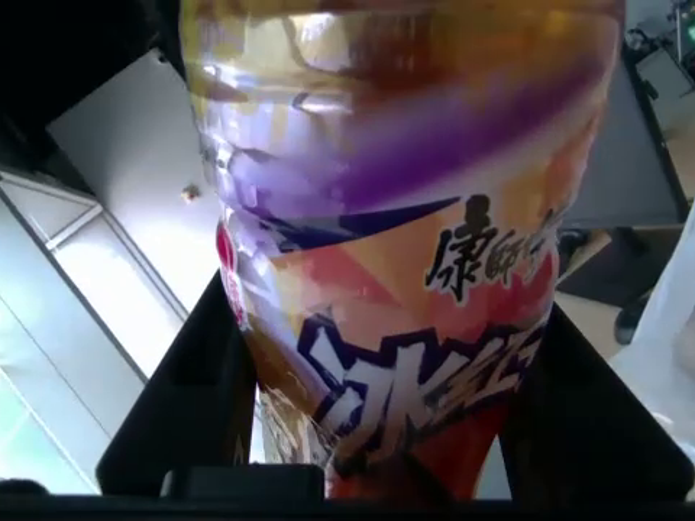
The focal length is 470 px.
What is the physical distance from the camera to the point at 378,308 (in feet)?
0.22

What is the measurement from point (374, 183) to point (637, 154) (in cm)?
64.1

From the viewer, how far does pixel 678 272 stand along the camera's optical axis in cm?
51.2

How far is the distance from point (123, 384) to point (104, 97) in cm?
238.8

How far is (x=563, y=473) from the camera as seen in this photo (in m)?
0.07

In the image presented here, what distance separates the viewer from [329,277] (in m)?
0.07

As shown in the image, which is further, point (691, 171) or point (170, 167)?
point (170, 167)

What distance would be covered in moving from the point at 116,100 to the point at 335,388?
414.1 cm

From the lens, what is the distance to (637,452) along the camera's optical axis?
0.223 ft

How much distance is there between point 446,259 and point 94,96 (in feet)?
13.91

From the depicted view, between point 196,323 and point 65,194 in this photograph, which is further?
point 65,194

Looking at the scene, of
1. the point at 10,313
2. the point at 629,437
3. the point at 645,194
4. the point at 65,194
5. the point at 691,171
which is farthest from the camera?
the point at 65,194

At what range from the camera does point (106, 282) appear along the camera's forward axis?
3485 mm

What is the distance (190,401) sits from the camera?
7.3 centimetres

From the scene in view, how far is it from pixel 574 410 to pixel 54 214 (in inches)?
142.45

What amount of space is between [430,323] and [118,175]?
13.148 ft

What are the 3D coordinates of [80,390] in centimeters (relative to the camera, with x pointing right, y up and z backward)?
(-133.0, -64.6, -230.5)

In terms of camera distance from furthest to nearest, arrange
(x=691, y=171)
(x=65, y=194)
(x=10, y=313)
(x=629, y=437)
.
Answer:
(x=65, y=194), (x=10, y=313), (x=691, y=171), (x=629, y=437)

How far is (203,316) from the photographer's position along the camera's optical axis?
91mm

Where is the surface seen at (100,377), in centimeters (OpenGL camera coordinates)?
(-123.6, -58.5, -232.4)

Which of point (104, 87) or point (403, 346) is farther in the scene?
point (104, 87)

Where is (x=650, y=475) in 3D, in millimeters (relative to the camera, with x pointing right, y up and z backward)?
(41, -29, -65)

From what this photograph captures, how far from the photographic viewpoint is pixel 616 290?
748 millimetres
